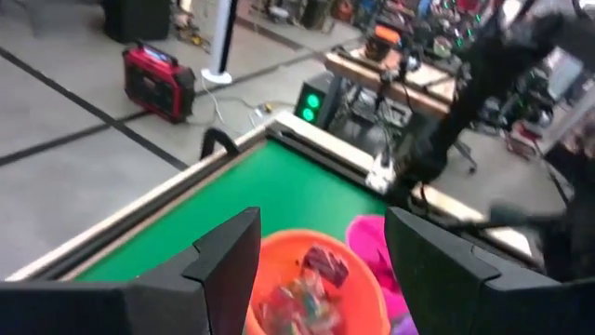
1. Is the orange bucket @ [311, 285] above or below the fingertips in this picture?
below
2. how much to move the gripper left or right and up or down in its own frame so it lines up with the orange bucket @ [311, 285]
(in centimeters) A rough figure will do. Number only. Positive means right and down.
[1, 22]
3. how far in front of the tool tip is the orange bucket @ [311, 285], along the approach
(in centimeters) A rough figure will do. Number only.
22
